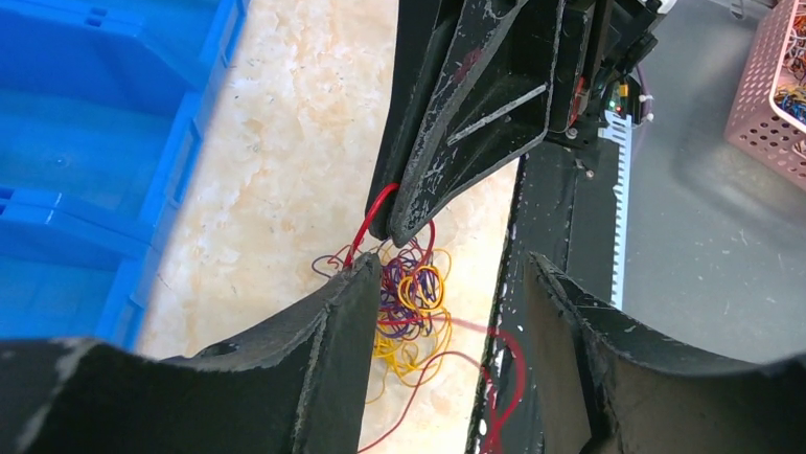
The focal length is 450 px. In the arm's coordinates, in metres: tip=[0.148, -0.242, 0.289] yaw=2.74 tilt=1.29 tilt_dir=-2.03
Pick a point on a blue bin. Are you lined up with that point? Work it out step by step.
Blue bin: pixel (121, 23)
Spot straight below the gripper: (393, 352)
Offset right in the image: about -0.225 m
Offset up in the image: about 0.220 m
Image right, in the arm's axes = (cos(yaw), sin(yaw)) = (cos(2.74), sin(2.74)) = (-0.920, 0.391)
Image up, in the arm's axes = (-sin(yaw), cos(yaw)) = (-0.391, -0.920)
Move = offset right * image right + offset up * image up = -0.225 * (-0.920, 0.391) + 0.220 * (-0.391, -0.920) = (0.121, -0.290) m
New position = tip + move = (0.148, -0.242) + (0.121, -0.290) = (0.269, -0.532) m
Length of the move = sqrt(0.121^2 + (-0.290)^2) = 0.314 m
Lined up (within 0.02 m)? 0.314 >= 0.02, so no
